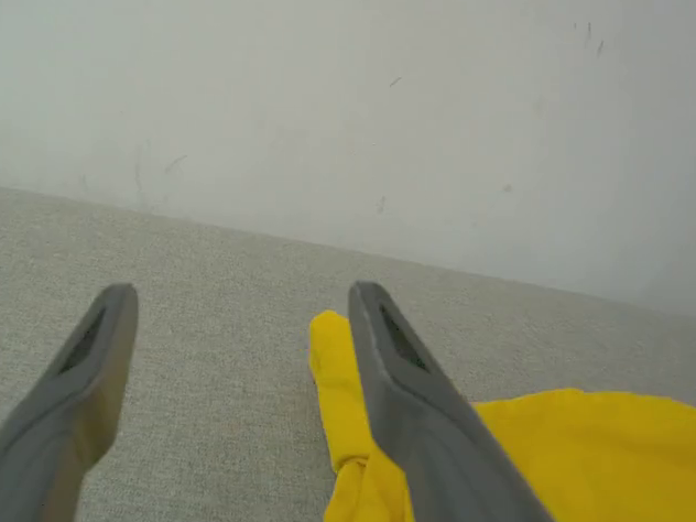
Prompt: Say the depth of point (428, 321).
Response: It's 381 millimeters away.

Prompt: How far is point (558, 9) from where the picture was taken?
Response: Its depth is about 514 millimeters.

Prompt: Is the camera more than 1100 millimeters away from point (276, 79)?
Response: No

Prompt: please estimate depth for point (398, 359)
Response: Roughly 86 millimeters.

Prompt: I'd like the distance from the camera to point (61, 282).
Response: I'd say 301 millimeters.

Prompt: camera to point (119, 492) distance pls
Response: It's roughly 202 millimeters from the lens.

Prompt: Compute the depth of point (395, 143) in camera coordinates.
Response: I'd estimate 566 millimeters.

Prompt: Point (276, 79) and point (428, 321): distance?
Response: About 279 millimeters, straight-line.

